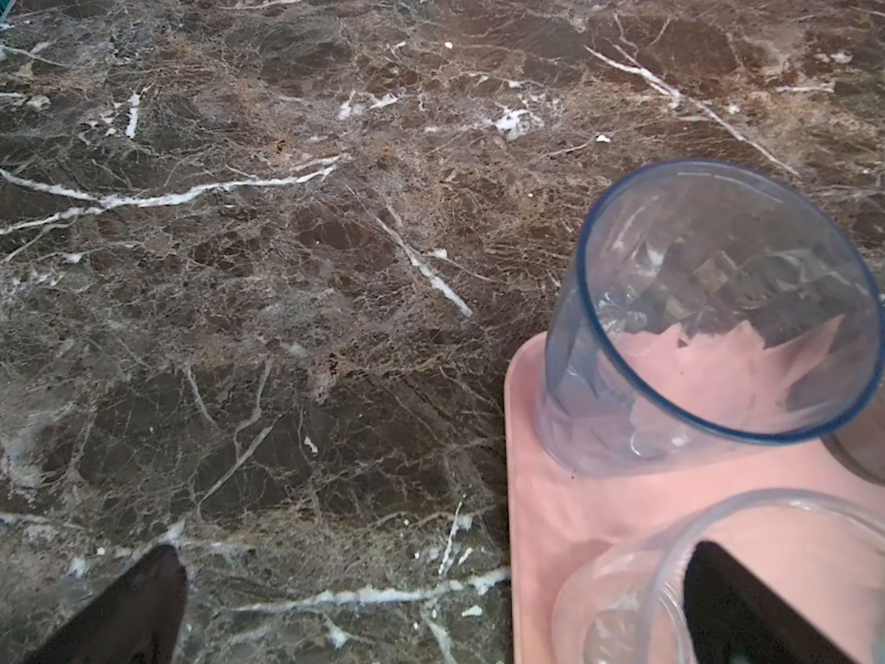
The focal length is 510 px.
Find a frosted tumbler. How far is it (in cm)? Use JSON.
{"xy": [713, 272], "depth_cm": 18.0}
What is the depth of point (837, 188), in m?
0.335
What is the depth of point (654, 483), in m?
0.252
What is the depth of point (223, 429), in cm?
26.6
